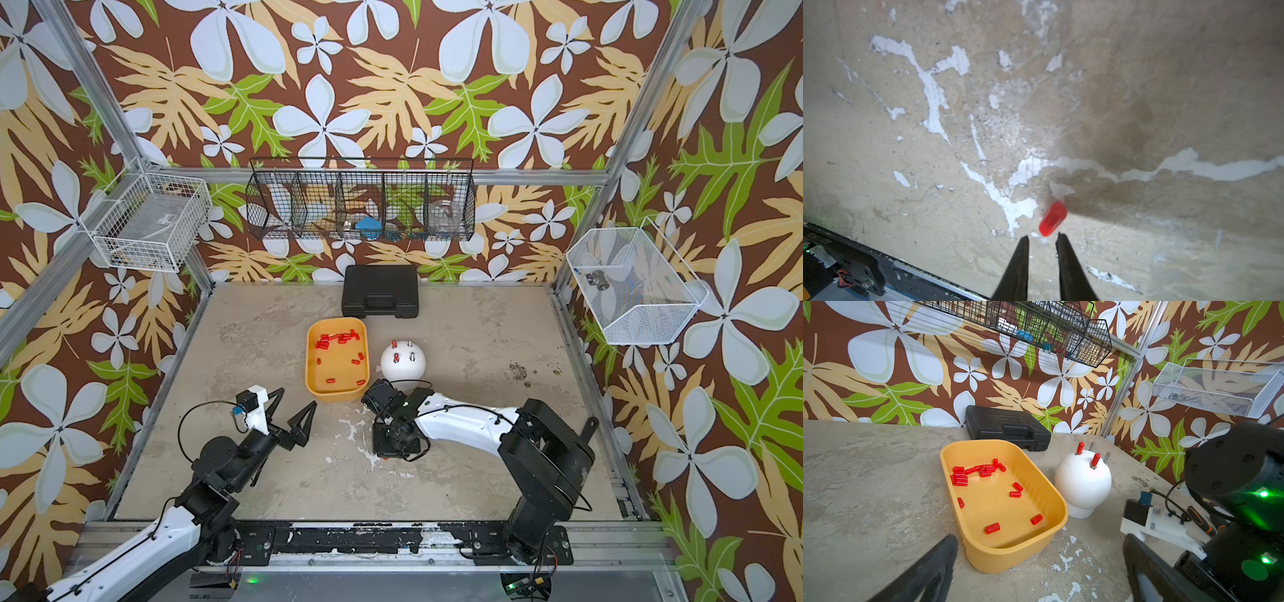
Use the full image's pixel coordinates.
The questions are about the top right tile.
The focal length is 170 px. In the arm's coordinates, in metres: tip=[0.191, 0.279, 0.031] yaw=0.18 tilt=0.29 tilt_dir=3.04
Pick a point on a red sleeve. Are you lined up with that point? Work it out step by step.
Red sleeve: at (1053, 219)
Spot straight below the gripper: (1050, 224)
Gap right in the image ~ 0.002 m
Gap up in the image ~ 0.004 m
Image right, in the arm's axes = (cos(yaw), sin(yaw)) = (cos(0.18), sin(0.18)) = (0.984, 0.179)
Image up, in the arm's axes = (-sin(yaw), cos(yaw)) = (-0.179, 0.984)
Move = gap right * image right + gap up * image up = 0.002 * (0.984, 0.179) + 0.004 * (-0.179, 0.984) = (0.001, 0.004) m
Target = tip + move = (0.191, 0.279) + (0.001, 0.004) = (0.192, 0.283) m
Distance to move = sqrt(0.001**2 + 0.004**2) = 0.004 m
Lined up (within 0.02 m)? 0.004 < 0.02, so yes
